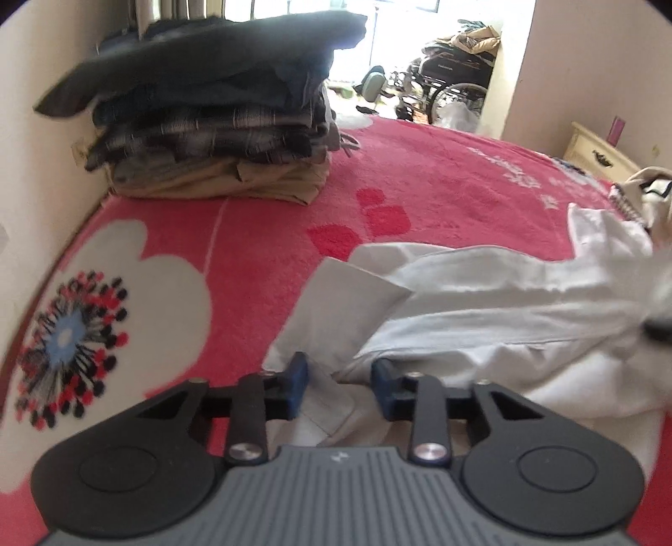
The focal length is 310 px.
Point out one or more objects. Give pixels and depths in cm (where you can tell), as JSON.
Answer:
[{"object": "red blanket", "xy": [261, 252], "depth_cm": 22.5}, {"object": "white garment", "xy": [484, 302]}]

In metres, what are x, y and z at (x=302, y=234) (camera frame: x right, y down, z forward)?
(-0.027, -0.040, 0.245)

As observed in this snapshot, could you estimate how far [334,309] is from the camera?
0.157 m

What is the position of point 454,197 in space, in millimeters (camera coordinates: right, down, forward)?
(133, -100, 328)

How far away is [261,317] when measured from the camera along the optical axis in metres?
0.184

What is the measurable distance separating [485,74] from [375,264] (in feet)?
6.335

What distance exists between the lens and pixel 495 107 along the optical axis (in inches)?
52.71

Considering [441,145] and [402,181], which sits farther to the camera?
[441,145]

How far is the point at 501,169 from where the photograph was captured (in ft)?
1.357

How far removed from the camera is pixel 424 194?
12.74 inches

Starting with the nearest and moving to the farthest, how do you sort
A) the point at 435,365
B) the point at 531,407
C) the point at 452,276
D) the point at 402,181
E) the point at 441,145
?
the point at 531,407 < the point at 435,365 < the point at 452,276 < the point at 402,181 < the point at 441,145

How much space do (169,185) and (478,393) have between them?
0.294m

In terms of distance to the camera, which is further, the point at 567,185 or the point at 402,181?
the point at 567,185

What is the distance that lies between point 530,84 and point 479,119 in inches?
16.98

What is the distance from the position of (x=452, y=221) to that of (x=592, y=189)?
1.618 feet

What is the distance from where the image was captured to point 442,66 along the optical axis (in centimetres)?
145.9

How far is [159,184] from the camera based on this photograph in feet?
0.836

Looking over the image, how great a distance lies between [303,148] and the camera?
24.2 centimetres
